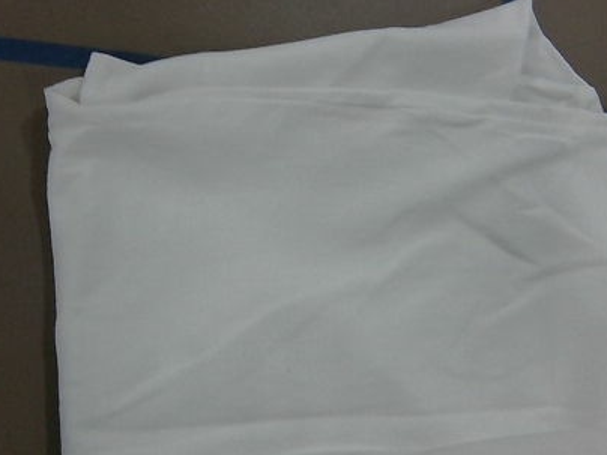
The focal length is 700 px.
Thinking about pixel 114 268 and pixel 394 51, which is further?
pixel 394 51

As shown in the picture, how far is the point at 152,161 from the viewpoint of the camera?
0.285m

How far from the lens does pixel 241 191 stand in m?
0.300

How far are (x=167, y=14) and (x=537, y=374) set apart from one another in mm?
243

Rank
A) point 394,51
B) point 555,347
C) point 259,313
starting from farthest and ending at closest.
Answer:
1. point 555,347
2. point 394,51
3. point 259,313

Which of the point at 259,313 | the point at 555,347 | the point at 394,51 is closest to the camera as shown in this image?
the point at 259,313

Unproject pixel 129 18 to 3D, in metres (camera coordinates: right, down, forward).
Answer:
(-0.075, -0.090, 0.295)

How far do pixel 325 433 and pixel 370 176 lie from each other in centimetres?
11.5

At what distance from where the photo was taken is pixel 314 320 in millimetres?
307

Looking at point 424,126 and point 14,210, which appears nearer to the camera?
point 14,210

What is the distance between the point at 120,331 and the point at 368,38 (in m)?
0.170

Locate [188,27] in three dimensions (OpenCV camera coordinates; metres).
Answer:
(-0.051, -0.089, 0.304)

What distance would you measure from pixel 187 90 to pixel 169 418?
5.27 inches

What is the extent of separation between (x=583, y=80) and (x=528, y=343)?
0.144 meters

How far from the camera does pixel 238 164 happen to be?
0.980 ft

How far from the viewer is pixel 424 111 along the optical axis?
329 mm

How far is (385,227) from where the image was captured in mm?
325

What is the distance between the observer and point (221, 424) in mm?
286

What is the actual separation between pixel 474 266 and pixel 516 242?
0.026m

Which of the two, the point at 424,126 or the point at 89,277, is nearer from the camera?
the point at 89,277

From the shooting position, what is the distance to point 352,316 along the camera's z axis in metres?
0.314

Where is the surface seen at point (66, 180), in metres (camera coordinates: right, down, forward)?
(-0.094, -0.019, 0.274)

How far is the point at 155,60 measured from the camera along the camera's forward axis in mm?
295
